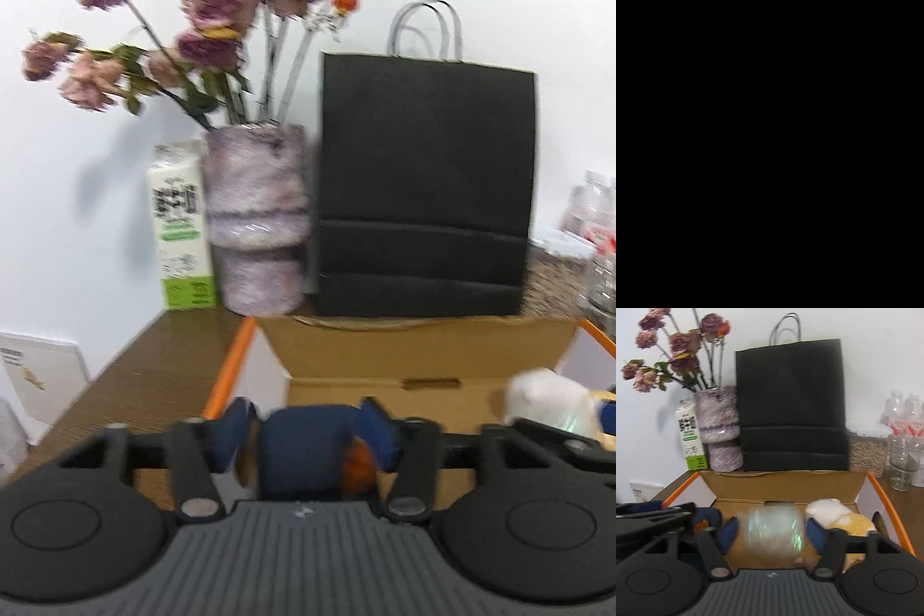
Check which of the milk carton seen at x=690, y=438 and the seed container seen at x=867, y=452 is farther from the camera.
the milk carton

Check which of the spot at x=660, y=485 and the black paper bag seen at x=791, y=410 is farther from the camera.
the spot at x=660, y=485

Check which of the spot at x=623, y=439 and the spot at x=838, y=521 is farther from the camera.
the spot at x=623, y=439

Check which of the spot at x=772, y=367 and the spot at x=719, y=334 is farther from the camera.
the spot at x=772, y=367

More than 0.9 m between the camera and the spot at x=722, y=500?
no

